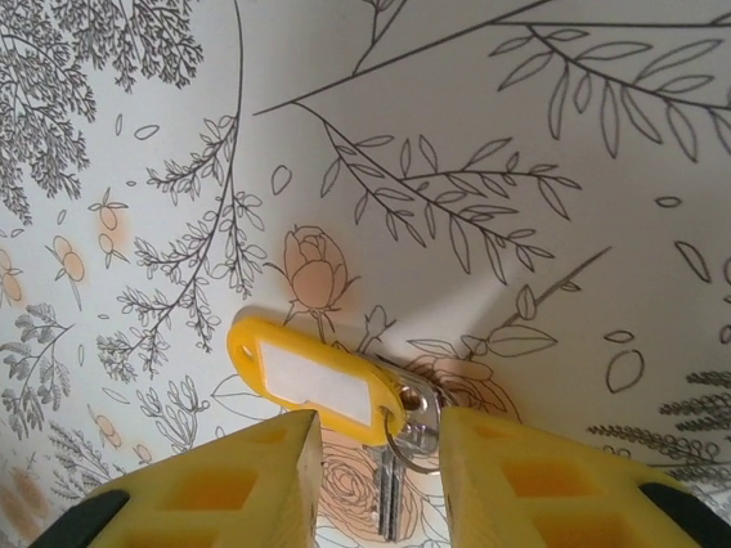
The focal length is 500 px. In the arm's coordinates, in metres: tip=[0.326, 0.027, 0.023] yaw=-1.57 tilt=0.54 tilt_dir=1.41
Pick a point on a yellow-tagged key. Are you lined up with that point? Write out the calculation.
Yellow-tagged key: pixel (313, 381)
Going straight down, the gripper lands at: (402, 403)
Offset right in the picture ≈ -0.023 m
Offset up in the picture ≈ -0.004 m
Picture right, in the arm's axes = (cos(yaw), sin(yaw)) = (cos(-1.57), sin(-1.57)) = (0.001, -1.000)
Picture up, in the arm's axes = (-sin(yaw), cos(yaw)) = (1.000, 0.001)
Move = offset right × picture right + offset up × picture up = -0.023 × (0.001, -1.000) + (-0.004) × (1.000, 0.001) = (-0.004, 0.023) m
Target = tip + move = (0.326, 0.027) + (-0.004, 0.023) = (0.322, 0.050) m
Distance to move = √((-0.004)² + 0.023²) = 0.023 m
Lined up (within 0.02 m)? 0.023 ≥ 0.02, so no
